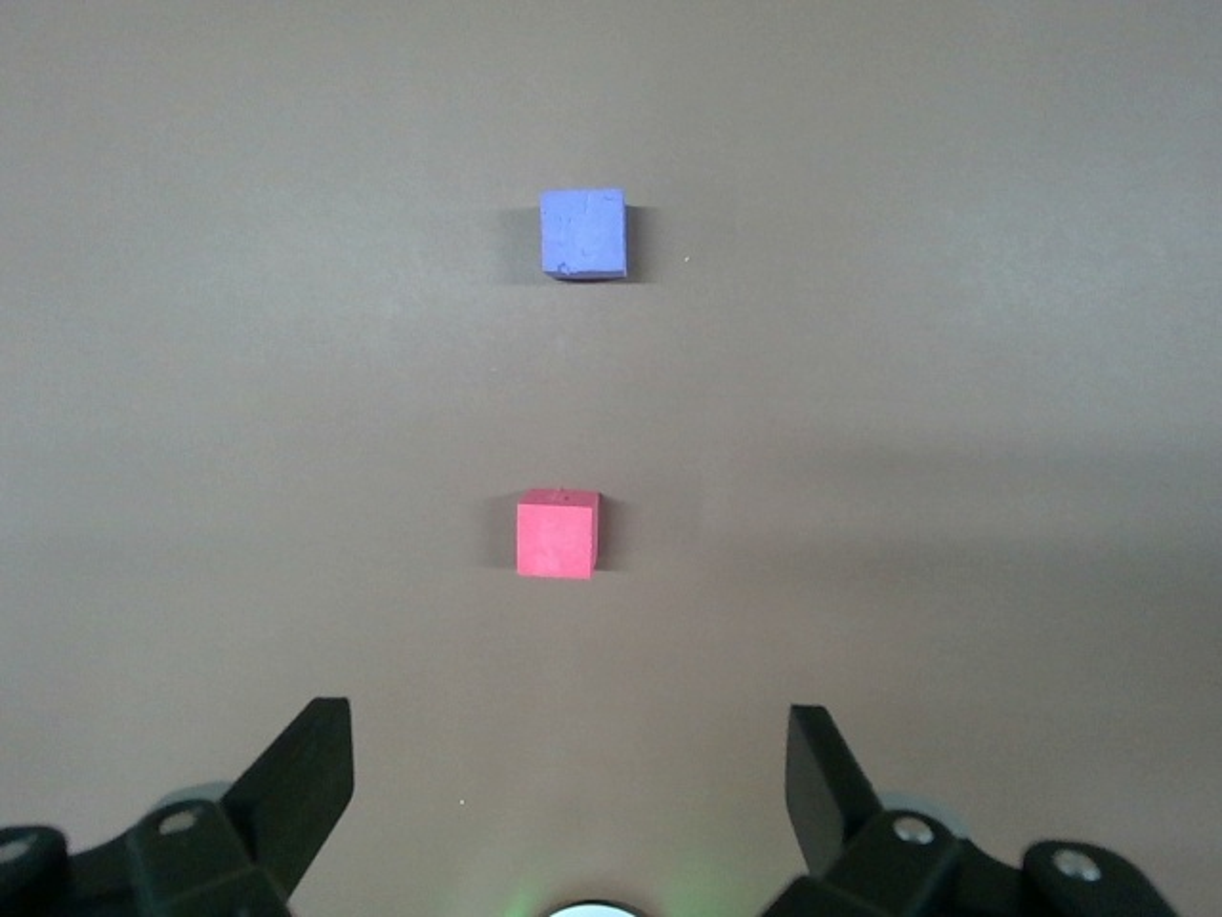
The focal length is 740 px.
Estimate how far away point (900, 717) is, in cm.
65.7
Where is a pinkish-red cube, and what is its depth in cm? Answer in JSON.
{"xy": [560, 533], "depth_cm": 58.6}
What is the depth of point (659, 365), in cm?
61.7
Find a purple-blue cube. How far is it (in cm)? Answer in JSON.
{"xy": [583, 234], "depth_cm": 54.9}
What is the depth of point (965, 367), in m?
0.603
